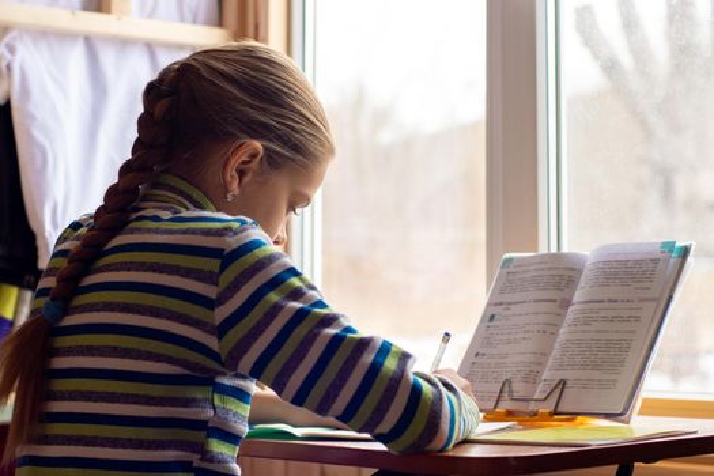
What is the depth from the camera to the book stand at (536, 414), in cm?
233.9
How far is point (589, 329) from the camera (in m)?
2.39
